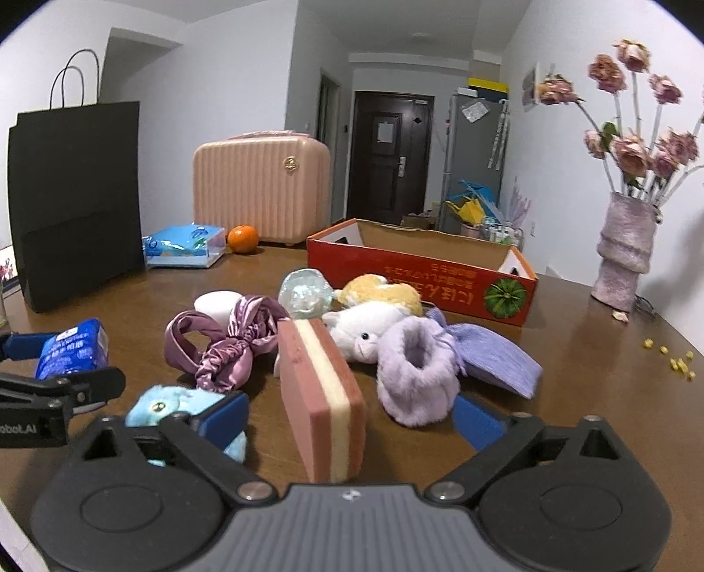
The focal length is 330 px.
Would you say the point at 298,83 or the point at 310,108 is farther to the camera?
the point at 310,108

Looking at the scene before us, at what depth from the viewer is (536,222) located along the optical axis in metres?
1.707

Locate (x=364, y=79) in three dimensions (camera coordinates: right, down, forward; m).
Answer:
(0.182, -3.570, 3.967)

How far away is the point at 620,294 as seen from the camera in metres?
0.523

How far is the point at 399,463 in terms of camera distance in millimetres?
210

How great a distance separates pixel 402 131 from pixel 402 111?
32.8cm

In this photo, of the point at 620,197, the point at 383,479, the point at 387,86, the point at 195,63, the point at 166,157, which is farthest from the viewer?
the point at 387,86

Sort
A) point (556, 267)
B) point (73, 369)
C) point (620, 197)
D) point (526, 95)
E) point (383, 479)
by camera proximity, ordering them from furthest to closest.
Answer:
1. point (526, 95)
2. point (556, 267)
3. point (620, 197)
4. point (383, 479)
5. point (73, 369)

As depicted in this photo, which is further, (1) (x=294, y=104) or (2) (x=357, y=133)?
(2) (x=357, y=133)

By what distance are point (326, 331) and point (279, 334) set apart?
0.035 m

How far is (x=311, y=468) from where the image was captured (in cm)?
18.4

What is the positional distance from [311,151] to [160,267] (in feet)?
1.227

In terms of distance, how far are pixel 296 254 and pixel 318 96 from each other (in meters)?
3.407

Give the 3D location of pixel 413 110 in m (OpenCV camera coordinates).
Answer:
(0.894, -3.068, 4.082)

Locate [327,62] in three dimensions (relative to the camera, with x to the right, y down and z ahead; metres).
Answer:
(-0.305, -3.033, 3.007)

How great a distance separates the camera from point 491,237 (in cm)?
194.9

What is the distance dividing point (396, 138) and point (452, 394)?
16.254ft

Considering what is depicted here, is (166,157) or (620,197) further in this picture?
(166,157)

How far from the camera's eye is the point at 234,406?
0.114m

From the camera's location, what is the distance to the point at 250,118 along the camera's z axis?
2538 mm

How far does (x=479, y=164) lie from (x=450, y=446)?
3148mm

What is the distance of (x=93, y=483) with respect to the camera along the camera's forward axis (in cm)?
4.4

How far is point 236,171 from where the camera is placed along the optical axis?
629 millimetres
